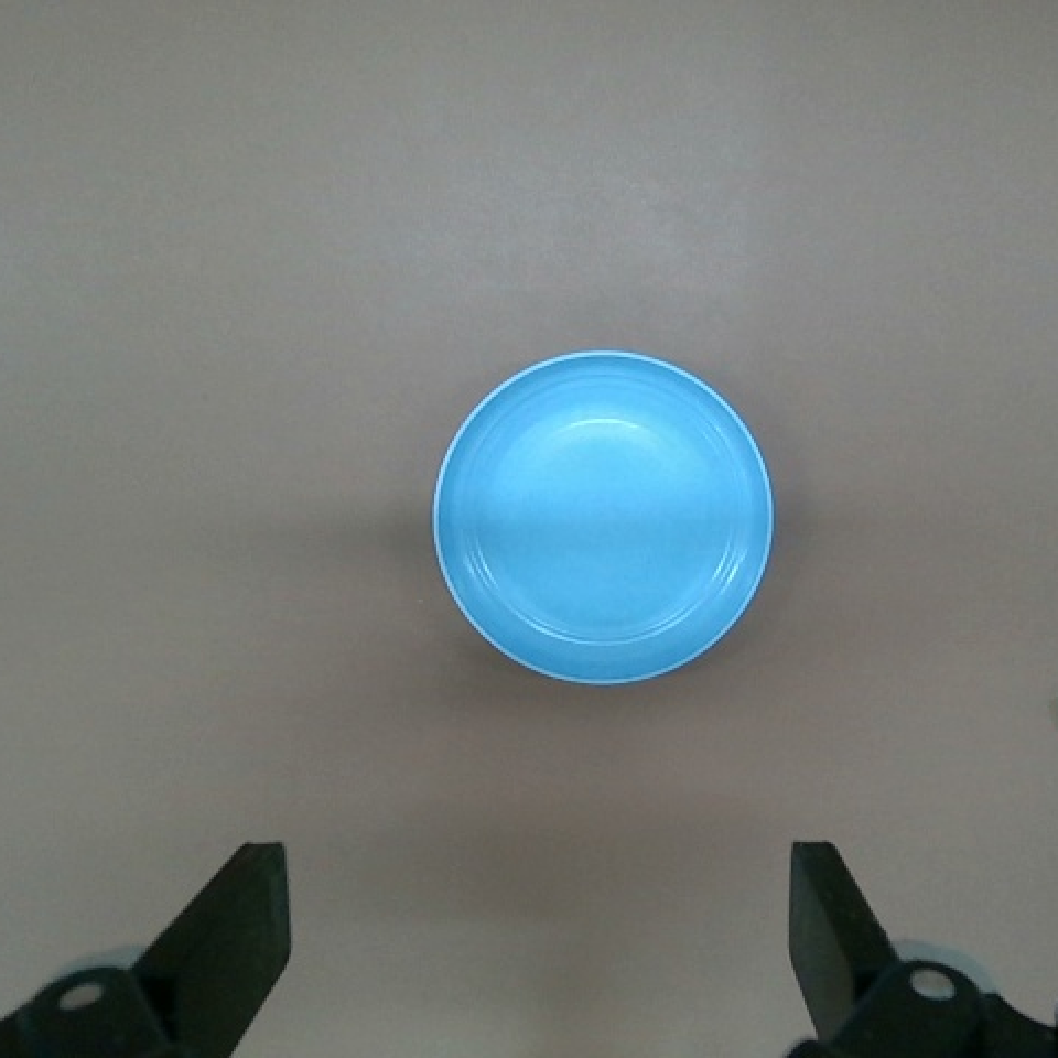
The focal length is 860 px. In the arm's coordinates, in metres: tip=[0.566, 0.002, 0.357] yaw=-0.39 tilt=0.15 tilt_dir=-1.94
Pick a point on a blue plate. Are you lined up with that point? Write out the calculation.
Blue plate: pixel (605, 519)
Spot straight below the gripper: (575, 501)
Error right in the picture ≈ 0.017 m
Error up in the picture ≈ -0.010 m
Picture right, in the arm's axes = (cos(yaw), sin(yaw)) = (cos(-0.39), sin(-0.39)) = (0.925, -0.380)
Picture up, in the arm's axes = (-sin(yaw), cos(yaw)) = (0.380, 0.925)
Move = error right · picture right + error up · picture up = 0.017 · (0.925, -0.380) + (-0.010) · (0.380, 0.925) = (0.012, -0.016) m
Target = tip + move = (0.566, 0.002) + (0.012, -0.016) = (0.578, -0.014) m
Distance to move = √(0.012² + (-0.016)²) = 0.02000 m
Lined up (within 0.02 m)? 0.02000 ≥ 0.02, so no
